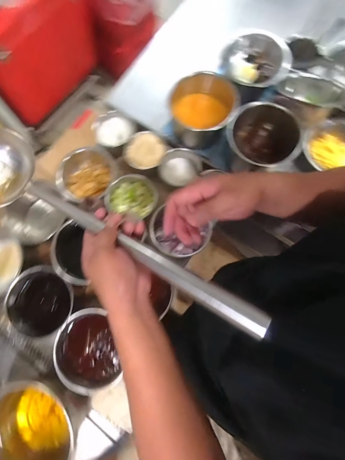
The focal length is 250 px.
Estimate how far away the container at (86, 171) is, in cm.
76.6
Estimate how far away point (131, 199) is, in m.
0.692
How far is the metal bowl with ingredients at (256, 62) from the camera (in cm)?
67.1
